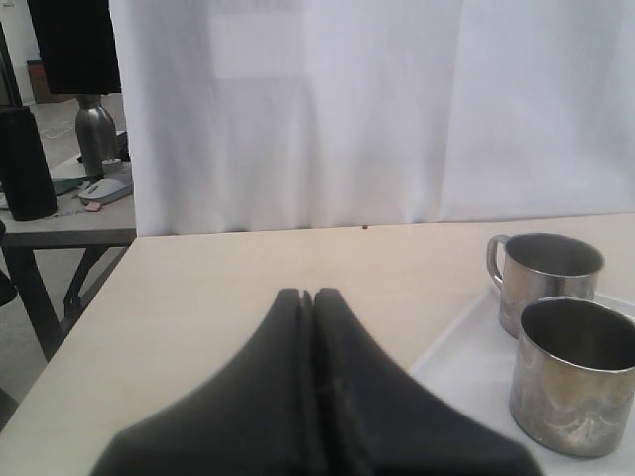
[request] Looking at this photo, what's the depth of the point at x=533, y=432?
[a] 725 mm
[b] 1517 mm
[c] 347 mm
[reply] [c]
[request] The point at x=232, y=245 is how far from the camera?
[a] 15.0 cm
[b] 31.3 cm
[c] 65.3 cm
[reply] [c]
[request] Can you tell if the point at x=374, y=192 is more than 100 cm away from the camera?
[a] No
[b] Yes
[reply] [a]
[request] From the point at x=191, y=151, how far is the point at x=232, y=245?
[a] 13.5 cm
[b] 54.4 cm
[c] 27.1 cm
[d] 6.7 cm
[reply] [a]
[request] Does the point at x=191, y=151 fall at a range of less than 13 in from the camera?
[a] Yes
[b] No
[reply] [b]
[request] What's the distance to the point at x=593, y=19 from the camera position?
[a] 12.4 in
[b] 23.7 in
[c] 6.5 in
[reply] [b]
